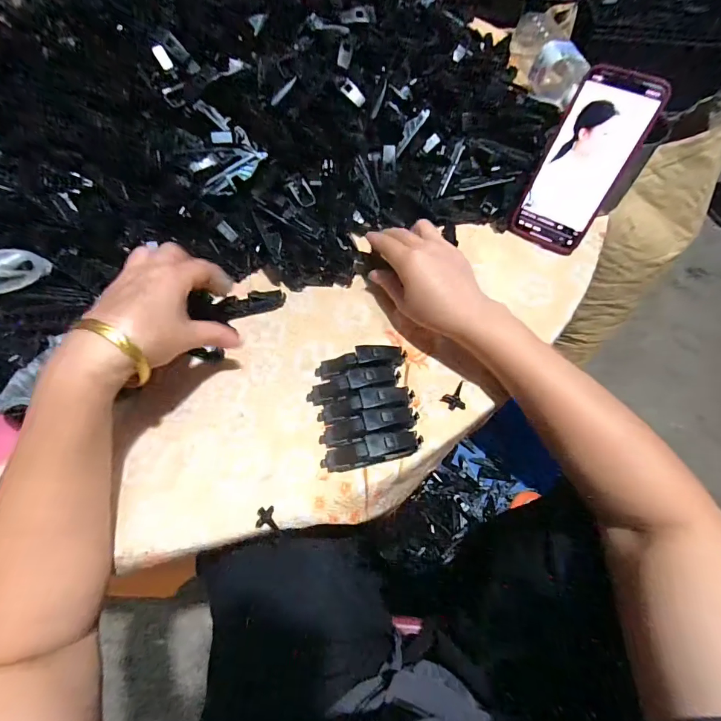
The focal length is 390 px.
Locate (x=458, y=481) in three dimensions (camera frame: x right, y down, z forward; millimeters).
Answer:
(257, 317, 1030)

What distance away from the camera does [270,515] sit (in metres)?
0.301

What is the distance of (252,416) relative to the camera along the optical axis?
0.344 m

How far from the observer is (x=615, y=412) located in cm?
31.1

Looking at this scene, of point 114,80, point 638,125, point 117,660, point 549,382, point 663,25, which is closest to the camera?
point 549,382

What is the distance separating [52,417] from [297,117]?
0.367 meters

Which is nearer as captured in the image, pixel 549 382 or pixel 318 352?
pixel 549 382

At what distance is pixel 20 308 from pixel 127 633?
840mm

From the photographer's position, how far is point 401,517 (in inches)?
36.96

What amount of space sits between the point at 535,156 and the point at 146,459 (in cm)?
48.8

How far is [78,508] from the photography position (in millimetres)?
255

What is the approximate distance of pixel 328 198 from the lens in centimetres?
42.8

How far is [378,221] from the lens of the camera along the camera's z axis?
1.443 feet

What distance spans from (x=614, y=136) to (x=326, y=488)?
41.8 cm

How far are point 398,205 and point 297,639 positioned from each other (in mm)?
455

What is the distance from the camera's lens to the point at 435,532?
0.938 metres

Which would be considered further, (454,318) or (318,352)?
(318,352)

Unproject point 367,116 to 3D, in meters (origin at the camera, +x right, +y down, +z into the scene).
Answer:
(0.008, -0.273, 0.441)

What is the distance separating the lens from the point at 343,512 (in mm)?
313

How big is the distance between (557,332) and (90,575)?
16.74 inches

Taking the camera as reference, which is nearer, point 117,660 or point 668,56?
point 117,660

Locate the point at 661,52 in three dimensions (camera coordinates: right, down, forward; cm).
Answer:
(114.9, -117.6, 150.1)

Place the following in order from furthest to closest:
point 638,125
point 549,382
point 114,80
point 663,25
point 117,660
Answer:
point 663,25 > point 117,660 > point 114,80 > point 638,125 > point 549,382
